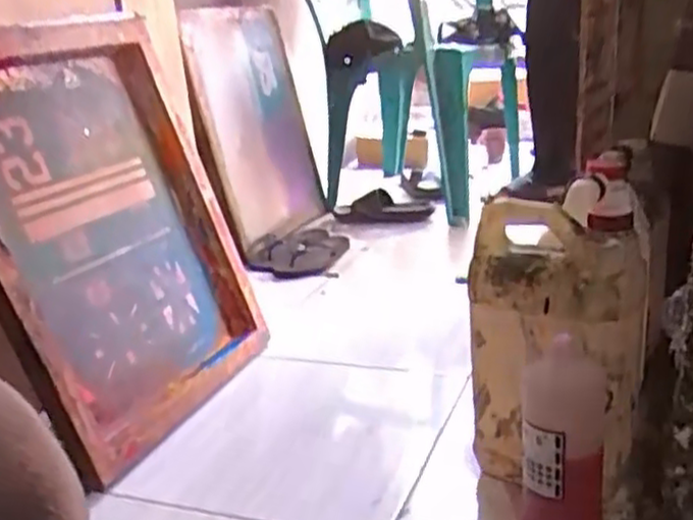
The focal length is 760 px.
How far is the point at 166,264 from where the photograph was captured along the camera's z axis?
1.253m

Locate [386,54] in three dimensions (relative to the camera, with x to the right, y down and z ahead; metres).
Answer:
(0.121, -0.609, 2.314)

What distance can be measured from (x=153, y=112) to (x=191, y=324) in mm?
360

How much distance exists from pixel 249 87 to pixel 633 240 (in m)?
1.419

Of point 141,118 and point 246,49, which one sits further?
point 246,49

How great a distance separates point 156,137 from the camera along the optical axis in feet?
4.260

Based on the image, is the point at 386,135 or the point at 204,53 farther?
the point at 386,135

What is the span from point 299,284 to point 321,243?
0.182 meters

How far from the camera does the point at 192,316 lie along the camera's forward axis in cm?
126.9

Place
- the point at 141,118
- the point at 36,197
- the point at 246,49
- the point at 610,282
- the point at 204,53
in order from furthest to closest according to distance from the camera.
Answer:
the point at 246,49, the point at 204,53, the point at 141,118, the point at 36,197, the point at 610,282

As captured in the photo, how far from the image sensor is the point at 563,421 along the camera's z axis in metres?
0.774

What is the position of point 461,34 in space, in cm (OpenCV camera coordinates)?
(31.5, -61.6, 212.8)

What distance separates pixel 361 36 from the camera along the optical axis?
228.2 centimetres

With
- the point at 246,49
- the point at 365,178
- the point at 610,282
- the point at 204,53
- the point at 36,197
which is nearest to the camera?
the point at 610,282

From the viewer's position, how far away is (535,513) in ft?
2.581

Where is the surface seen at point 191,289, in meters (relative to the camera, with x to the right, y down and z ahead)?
(-0.261, 0.050, 1.290)

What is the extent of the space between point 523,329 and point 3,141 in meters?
0.717

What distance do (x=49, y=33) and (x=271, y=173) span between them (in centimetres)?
91.6

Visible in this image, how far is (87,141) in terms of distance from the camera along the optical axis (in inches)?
46.02

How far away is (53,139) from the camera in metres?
1.114

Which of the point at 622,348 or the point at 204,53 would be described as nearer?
the point at 622,348

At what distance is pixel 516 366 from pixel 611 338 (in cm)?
11.4

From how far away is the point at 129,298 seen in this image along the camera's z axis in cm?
114.1
